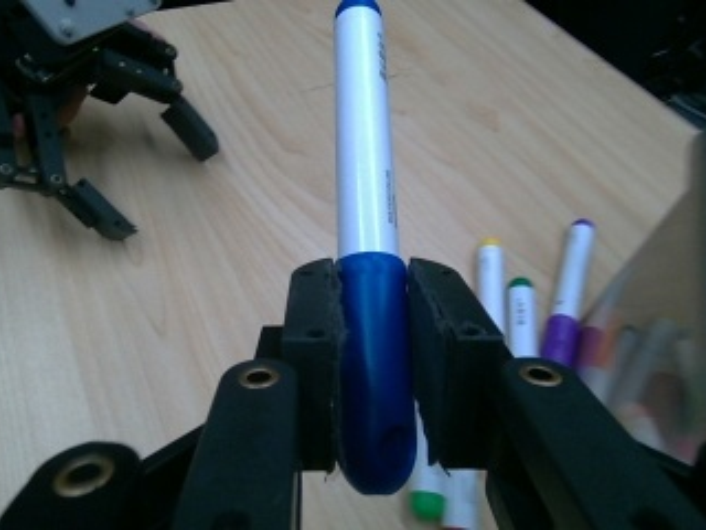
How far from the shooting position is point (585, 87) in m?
0.452

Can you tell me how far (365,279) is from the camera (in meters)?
0.095

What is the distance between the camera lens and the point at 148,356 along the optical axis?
23.9 cm

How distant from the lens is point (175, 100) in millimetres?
298

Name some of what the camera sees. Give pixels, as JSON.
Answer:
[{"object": "white marker", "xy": [367, 144]}]

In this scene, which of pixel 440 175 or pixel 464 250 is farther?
pixel 440 175

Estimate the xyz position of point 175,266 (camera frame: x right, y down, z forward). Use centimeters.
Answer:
(-10.3, 0.1, 27.3)

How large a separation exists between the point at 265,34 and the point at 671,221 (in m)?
0.360

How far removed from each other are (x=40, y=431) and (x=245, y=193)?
0.176m

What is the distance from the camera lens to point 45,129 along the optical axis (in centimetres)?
23.8

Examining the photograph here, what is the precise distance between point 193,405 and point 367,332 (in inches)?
6.61

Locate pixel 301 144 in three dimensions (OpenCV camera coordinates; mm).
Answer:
(-38, -88, 350)

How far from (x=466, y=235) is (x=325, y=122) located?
14.0 centimetres

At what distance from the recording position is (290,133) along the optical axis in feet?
1.166

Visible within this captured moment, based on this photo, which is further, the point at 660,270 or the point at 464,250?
the point at 464,250

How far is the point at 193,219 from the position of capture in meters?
0.294

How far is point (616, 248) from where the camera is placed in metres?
0.334

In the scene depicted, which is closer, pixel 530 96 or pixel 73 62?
pixel 73 62
